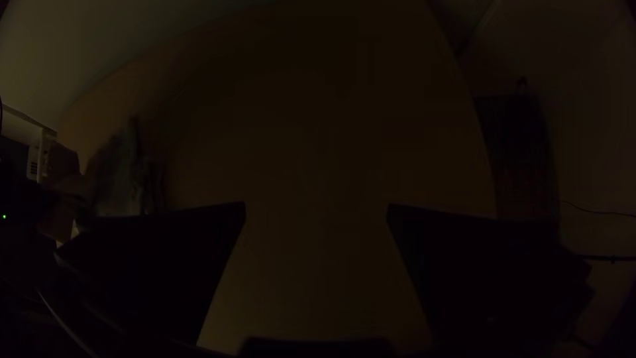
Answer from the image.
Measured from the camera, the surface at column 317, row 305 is 9.9 in away.
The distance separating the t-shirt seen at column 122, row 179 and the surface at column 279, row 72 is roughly 13.7 in.
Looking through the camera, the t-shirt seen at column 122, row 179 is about 11.9 in away.
